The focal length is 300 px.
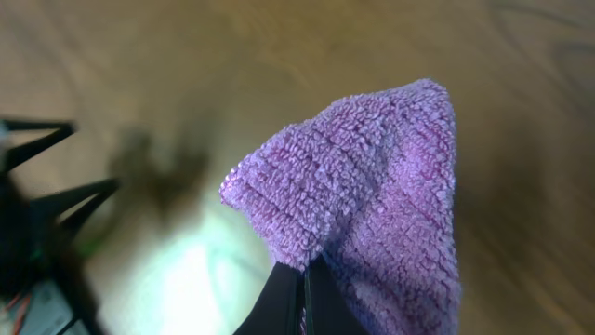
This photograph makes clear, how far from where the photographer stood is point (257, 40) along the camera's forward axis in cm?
41.7

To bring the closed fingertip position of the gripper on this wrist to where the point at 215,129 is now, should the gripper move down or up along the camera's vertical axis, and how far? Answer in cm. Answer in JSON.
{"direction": "up", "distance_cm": 8.3}

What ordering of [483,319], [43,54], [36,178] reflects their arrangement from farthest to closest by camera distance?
1. [43,54]
2. [36,178]
3. [483,319]

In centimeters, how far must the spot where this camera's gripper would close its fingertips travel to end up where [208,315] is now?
30.6

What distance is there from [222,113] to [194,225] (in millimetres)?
150

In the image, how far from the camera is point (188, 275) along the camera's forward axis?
0.363m

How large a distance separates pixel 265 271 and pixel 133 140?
25.4cm

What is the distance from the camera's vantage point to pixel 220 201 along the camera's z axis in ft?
1.234

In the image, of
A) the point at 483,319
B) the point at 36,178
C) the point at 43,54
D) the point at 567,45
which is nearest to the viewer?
the point at 483,319

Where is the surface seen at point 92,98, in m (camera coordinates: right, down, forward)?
(-0.298, -0.100, 0.440)

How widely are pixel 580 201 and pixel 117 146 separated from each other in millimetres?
560

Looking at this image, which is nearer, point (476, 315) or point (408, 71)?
point (476, 315)

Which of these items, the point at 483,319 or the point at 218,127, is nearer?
the point at 483,319

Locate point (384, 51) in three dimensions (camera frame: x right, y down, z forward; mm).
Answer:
(115, -147, 385)

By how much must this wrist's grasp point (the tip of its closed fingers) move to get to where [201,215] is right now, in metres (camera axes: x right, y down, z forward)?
(-0.117, 0.026, 0.281)

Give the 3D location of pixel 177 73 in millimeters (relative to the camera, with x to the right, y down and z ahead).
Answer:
(-167, -131, 426)

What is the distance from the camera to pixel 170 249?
0.373m

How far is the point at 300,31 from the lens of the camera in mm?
410

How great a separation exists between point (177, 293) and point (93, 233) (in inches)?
5.65

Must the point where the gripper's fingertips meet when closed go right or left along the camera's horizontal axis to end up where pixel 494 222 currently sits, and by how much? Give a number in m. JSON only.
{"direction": "right", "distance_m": 0.215}

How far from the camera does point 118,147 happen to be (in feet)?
1.362

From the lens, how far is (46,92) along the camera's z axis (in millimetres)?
456

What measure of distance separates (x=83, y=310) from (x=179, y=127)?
255 millimetres

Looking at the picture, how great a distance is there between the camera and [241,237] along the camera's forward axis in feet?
1.189

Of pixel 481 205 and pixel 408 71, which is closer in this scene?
pixel 481 205

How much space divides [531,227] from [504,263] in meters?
0.049

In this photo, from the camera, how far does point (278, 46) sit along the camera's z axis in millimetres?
410
